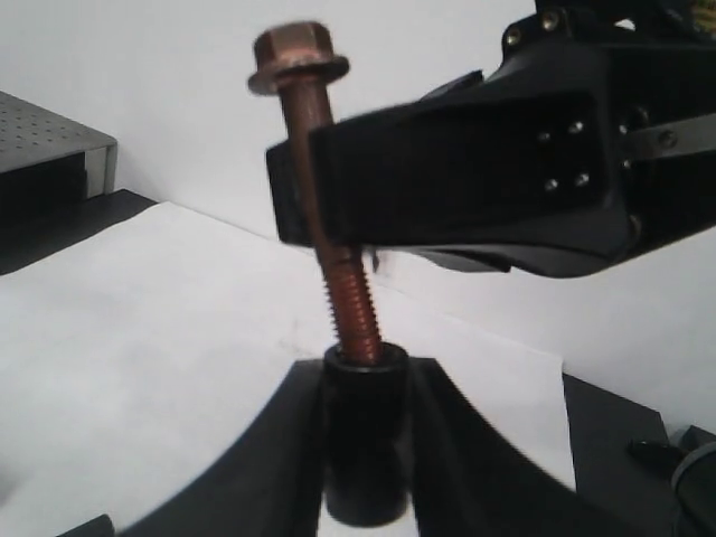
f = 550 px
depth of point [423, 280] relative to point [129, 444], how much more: About 27.9 centimeters
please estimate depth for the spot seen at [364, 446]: About 10.5 centimeters
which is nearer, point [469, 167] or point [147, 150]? Point [469, 167]
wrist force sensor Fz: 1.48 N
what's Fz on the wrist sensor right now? The wrist force sensor reads 1.48 N on Fz.
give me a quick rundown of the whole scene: A black gripper reaches in from the upper right next to a copper-coloured flanged bolt, whose threaded end meets a black cylindrical piece held at the bottom of the view. Behind them is a white surface against a pale wall, with a perforated grey item at the left and dark clutter at the lower right.
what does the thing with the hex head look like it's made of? Copper-coloured metal
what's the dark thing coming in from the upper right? It's a black robotic gripper or arm part with small screws along it.
